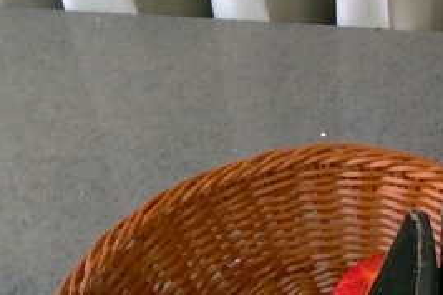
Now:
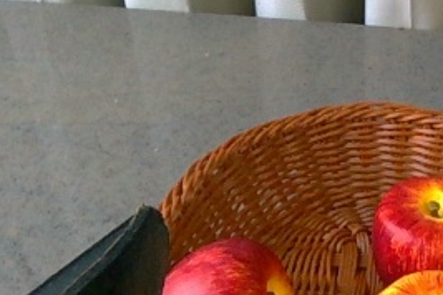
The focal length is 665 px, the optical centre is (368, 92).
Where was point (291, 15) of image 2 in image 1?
[251, 15]
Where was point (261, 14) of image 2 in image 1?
[218, 14]
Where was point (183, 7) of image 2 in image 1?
[129, 8]
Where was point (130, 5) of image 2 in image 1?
[68, 7]
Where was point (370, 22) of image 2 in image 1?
[342, 21]
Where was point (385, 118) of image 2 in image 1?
[348, 164]
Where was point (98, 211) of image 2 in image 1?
[2, 280]
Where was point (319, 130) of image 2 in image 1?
[265, 181]
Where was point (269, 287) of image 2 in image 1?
out of view
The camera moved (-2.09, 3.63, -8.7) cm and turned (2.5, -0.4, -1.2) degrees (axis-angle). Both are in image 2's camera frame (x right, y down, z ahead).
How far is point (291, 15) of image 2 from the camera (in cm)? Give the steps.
Match in image 1: (251, 15)
Lens distortion: small
Without the rotation = (251, 15) rotated by (-2.5, 0.4, 1.2) degrees = (258, 42)
Parallax in x = 258 - 291 = -33 px
Pixels from centre = 258 - 368 = -110 px
Depth = (focal length × move right - pixels from centre × move ahead) / parallax = (665 × (-2.09) - (-110) × (-8.7)) / (-33) = (-1389.85 - 957) / (-33) = -2346.85 / (-33) = 71.1 cm
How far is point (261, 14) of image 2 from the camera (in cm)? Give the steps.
Match in image 1: (218, 14)
Lens distortion: small
Without the rotation = (218, 14) rotated by (-2.5, 0.4, 1.2) degrees = (225, 40)
Parallax in x = 225 - 261 = -36 px
Pixels from centre = 225 - 368 = -143 px
Depth = (focal length × move right - pixels from centre × move ahead) / parallax = (665 × (-2.09) - (-143) × (-8.7)) / (-36) = (-1389.85 - 1244.1) / (-36) = -2633.95 / (-36) = 73.2 cm
